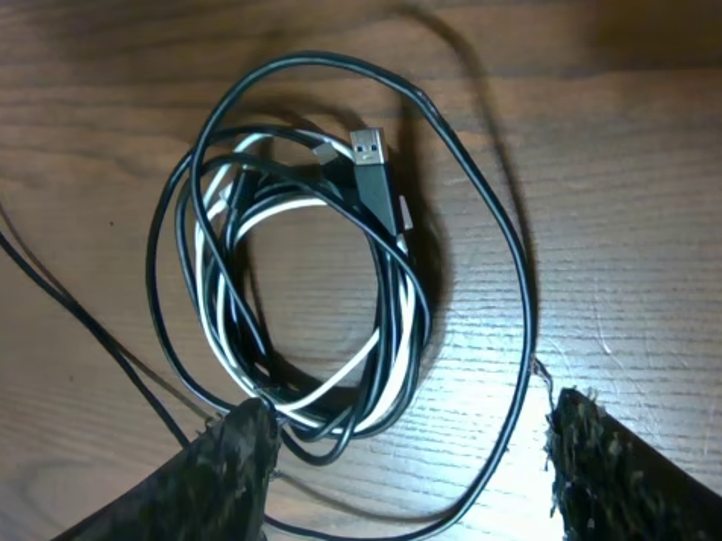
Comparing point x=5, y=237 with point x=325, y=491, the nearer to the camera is point x=325, y=491.
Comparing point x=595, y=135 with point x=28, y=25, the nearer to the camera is point x=595, y=135.
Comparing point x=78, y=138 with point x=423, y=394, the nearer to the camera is point x=423, y=394.
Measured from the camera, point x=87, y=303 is 308 mm away.
